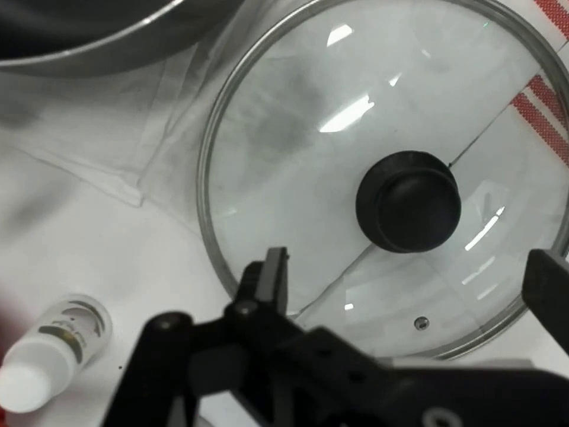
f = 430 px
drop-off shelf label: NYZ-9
What's the distance from my viewpoint to the surface at x=228, y=237, in mm? Leave out the unit.
292

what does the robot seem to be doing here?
it looks like the gripper is moving in to handle the glass lid, maybe to pick it up.

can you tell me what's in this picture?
a clear glass lid with a dark knob sits on a white surface with some cloth, next to part of a dark pan and a small white bottle, with black gripper parts at the bottom and right.

Of the surface at x=437, y=398 and the knob at x=416, y=204, which sits deeper in the scene?
knob at x=416, y=204

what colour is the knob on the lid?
the knob is black.

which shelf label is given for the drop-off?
it's NYZ-9

